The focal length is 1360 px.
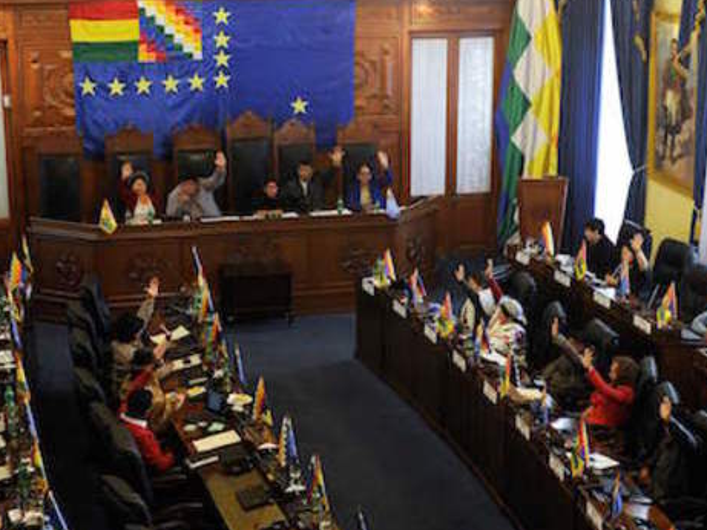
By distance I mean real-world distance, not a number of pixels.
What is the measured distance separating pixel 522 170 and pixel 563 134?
2.30 ft

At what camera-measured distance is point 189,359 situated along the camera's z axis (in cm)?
1123

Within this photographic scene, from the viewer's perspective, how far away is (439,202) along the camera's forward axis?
16.2 meters

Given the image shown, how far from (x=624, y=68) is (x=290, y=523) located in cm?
789

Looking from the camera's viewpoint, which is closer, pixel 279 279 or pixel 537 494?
pixel 537 494

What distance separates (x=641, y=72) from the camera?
14246 mm

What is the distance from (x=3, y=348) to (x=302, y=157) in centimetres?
551

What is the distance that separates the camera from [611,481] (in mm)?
8721

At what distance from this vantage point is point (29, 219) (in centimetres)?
1536

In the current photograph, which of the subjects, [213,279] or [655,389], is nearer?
[655,389]

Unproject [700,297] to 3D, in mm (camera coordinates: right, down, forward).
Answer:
(3131, 298, 12191)

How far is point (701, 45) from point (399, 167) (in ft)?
15.3

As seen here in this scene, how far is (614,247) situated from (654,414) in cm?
407

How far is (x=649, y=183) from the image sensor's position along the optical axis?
14532mm

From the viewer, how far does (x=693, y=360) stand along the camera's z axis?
10931 millimetres

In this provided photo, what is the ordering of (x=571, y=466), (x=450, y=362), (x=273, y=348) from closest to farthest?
(x=571, y=466), (x=450, y=362), (x=273, y=348)

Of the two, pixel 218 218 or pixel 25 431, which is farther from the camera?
pixel 218 218

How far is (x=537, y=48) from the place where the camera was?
1593cm

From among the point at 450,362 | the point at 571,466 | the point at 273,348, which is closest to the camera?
the point at 571,466

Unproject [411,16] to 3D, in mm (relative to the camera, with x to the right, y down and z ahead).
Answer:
(695, -2971, 16199)

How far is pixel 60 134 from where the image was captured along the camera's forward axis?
50.9ft

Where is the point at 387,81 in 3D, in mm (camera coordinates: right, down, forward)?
(406, -2202, 16336)

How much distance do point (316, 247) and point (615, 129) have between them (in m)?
3.65
